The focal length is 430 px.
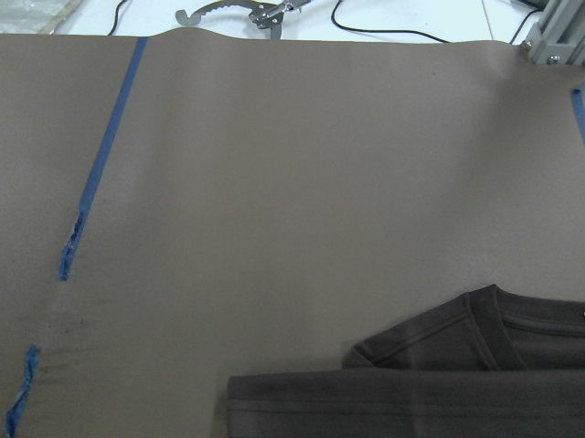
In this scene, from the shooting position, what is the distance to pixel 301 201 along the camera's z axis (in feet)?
1.06

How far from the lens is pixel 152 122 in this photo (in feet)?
1.19

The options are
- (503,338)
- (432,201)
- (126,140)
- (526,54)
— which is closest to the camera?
(503,338)

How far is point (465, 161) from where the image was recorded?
0.34 m

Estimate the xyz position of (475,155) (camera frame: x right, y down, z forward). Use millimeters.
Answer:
(147, -53, 343)

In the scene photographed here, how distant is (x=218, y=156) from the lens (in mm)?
346

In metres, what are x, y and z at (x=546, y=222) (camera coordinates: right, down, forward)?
(0.187, 0.001, 0.313)

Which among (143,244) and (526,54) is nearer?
(143,244)

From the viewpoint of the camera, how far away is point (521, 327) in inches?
10.81

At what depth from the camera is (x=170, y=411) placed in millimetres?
253

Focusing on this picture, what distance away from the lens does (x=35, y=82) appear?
390 millimetres

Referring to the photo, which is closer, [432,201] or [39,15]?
[432,201]

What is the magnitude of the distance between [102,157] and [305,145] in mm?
166

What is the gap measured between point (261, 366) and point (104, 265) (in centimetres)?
13.3

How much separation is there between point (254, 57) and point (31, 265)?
25.9 cm

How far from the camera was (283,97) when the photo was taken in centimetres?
37.7

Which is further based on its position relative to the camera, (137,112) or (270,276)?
(137,112)

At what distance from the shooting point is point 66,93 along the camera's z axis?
38.2 centimetres

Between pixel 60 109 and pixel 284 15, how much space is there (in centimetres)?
34.9

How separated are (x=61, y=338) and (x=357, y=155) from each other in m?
0.25

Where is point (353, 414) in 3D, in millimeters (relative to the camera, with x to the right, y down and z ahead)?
(36, 114, 250)

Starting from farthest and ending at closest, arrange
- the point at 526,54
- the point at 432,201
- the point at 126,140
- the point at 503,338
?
the point at 526,54 > the point at 126,140 > the point at 432,201 > the point at 503,338

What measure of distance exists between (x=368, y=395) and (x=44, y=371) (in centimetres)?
20.1
